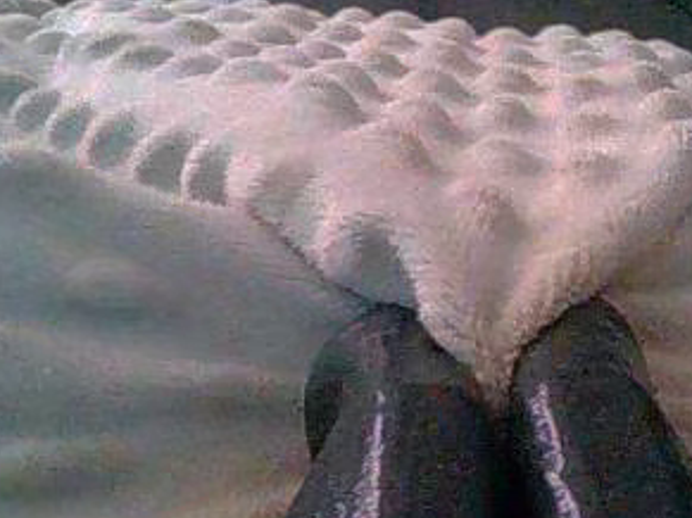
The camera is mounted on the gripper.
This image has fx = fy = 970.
Operator: Depth to point column 288, row 388, please.
Robot: Maybe 10.5 centimeters.
Operator: Point column 288, row 388 from point column 243, row 24, distance?
Robot: Around 10.1 centimeters, point to point.
Operator: Would you say point column 296, row 321 sits under 4.4 centimeters away from the camera?
Robot: No.
Operator: What's the camera's distance to point column 189, row 60?
Robot: Point column 189, row 60 sits about 16.1 centimeters away.
Operator: If you measured straight from point column 246, row 91 to point column 189, row 60 with a ruler, what would you get?
Robot: Just about 1.9 centimeters.
Operator: Please tell me the depth of point column 179, row 250 as seen from the camera.
Robot: It's about 11.0 centimeters away.
Operator: From the camera's point of view, is point column 246, row 91 more than 6 centimeters away?
Robot: Yes.
Operator: Give me the range from the camera to point column 205, row 369.
Robot: Its depth is about 10.5 centimeters.
